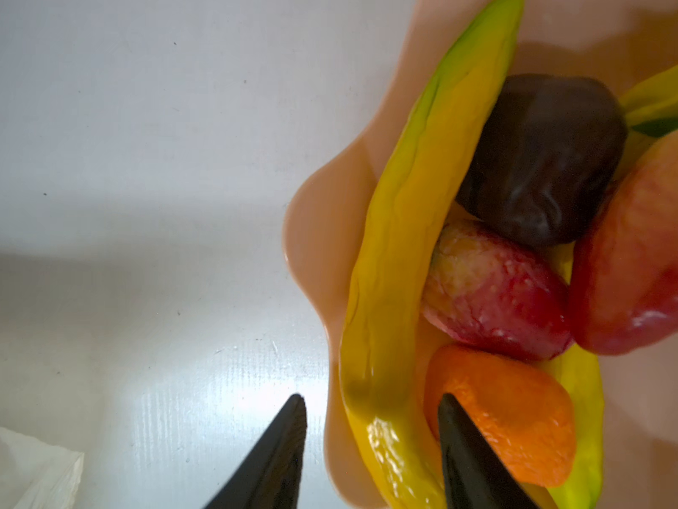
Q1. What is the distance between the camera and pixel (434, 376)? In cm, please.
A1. 11.4 cm.

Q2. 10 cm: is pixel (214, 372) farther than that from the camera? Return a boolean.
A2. True

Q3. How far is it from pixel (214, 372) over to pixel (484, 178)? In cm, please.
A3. 19.5 cm.

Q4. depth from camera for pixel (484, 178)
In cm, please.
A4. 9.6 cm.

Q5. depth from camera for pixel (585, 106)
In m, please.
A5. 0.083 m.

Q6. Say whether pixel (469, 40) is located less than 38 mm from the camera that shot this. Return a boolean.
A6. False

